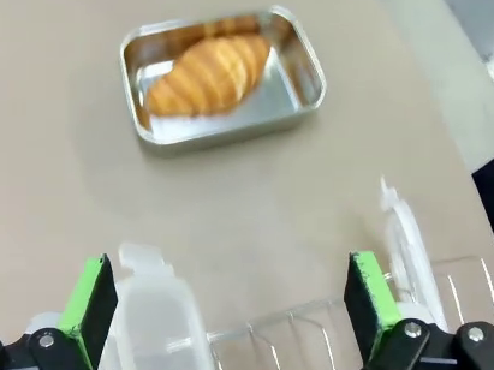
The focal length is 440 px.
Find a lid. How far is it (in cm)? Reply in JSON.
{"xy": [158, 359], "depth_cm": 34.2}
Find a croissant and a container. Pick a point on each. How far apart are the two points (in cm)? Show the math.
Croissant: at (219, 70), depth ≈ 41.7 cm
Container: at (291, 89), depth ≈ 45.8 cm
Offset in the image plane ≈ 8.0 cm
Depth offset = 45.8 - 41.7 = 4.1 cm
Distance = √(offset in the image plane² + depth offset²) = √(8.0² + 4.1²) = 9.0 cm
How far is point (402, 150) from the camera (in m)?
0.43
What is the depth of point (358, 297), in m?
0.11
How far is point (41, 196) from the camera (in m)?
0.40
